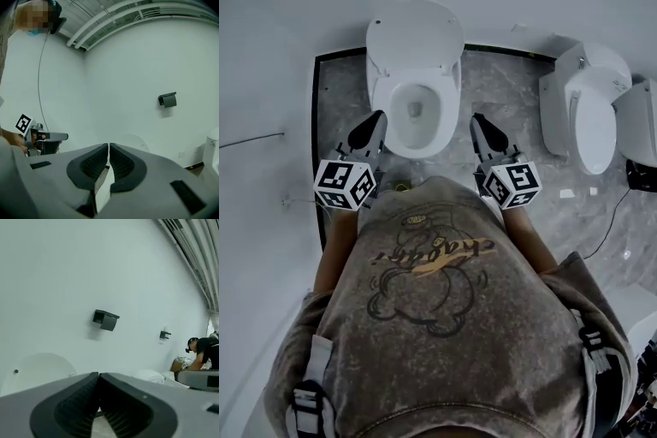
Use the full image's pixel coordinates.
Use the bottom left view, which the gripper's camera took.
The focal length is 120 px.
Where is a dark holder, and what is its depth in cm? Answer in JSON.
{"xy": [105, 320], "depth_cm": 88.6}
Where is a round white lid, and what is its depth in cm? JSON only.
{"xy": [40, 372], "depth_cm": 47.1}
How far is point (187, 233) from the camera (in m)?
1.239
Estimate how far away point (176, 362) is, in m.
2.094
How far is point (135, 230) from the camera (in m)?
1.114
